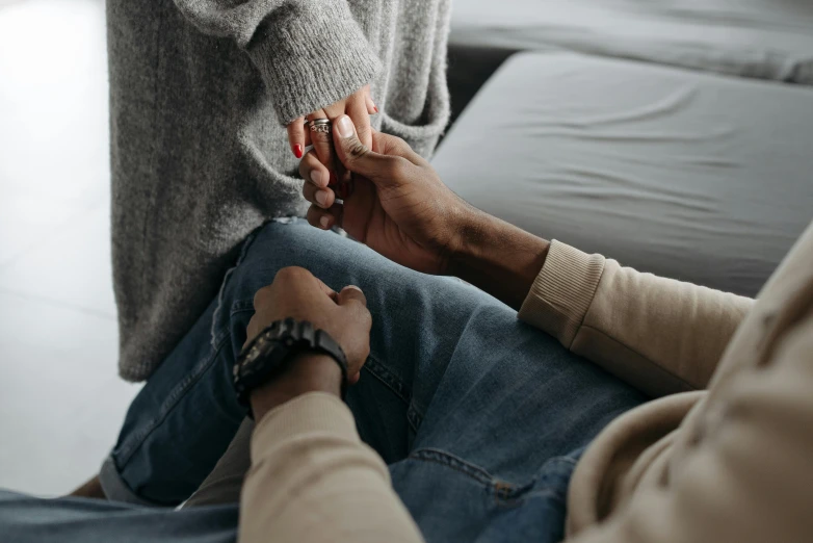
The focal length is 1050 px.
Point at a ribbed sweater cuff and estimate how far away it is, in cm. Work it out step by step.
Position in the image: (562, 291)
Edges: (546, 331), (580, 251)
Size in the image = √((580 - 546)² + (331 - 251)²) = 87 px
Real size ≈ 8.4 cm
Depth = focal length · real size / size in the image = 1050 · 8.4 / 87 = 101.4 cm
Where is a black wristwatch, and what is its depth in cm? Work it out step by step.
Position in the image: (281, 355)
Edges: (234, 372), (331, 337)
Size in the image = √((331 - 234)² + (372 - 337)²) = 103 px
Real size ≈ 8.5 cm
Depth = focal length · real size / size in the image = 1050 · 8.5 / 103 = 86.7 cm
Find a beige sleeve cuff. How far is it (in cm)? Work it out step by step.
Position in the image: (303, 422)
Edges: (253, 435), (349, 410)
Size in the image = √((349 - 253)² + (435 - 410)²) = 99 px
Real size ≈ 7.6 cm
Depth = focal length · real size / size in the image = 1050 · 7.6 / 99 = 80.6 cm
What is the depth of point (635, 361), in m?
0.982
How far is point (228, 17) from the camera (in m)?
1.014
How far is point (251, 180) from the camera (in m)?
1.165
